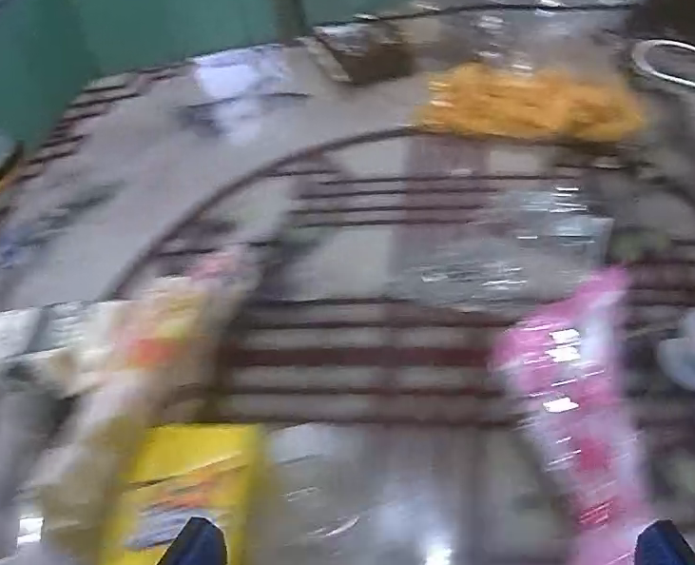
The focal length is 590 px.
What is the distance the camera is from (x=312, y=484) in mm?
236

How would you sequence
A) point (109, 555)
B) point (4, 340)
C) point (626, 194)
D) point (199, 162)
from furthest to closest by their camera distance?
1. point (199, 162)
2. point (626, 194)
3. point (4, 340)
4. point (109, 555)

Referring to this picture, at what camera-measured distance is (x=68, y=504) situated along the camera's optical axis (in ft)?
0.68

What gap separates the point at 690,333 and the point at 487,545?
0.16 metres

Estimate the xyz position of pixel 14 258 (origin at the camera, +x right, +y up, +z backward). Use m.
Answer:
(-0.286, 0.031, -0.444)

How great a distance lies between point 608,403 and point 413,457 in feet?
0.30

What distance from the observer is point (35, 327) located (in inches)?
12.23

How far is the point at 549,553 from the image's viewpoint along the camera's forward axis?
0.683 feet

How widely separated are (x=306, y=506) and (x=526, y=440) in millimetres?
102

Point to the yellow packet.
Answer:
(186, 512)

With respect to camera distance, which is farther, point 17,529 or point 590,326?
point 17,529

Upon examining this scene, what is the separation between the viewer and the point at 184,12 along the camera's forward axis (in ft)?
8.11

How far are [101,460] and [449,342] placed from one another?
17.7 centimetres

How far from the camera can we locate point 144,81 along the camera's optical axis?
25.03 inches

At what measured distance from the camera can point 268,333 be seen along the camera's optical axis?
1.057ft

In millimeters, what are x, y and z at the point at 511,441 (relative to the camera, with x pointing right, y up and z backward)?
(73, -71, -248)

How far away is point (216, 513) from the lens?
0.691 ft

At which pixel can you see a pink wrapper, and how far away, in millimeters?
(580, 418), 200 millimeters

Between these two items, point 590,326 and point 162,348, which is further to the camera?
point 162,348
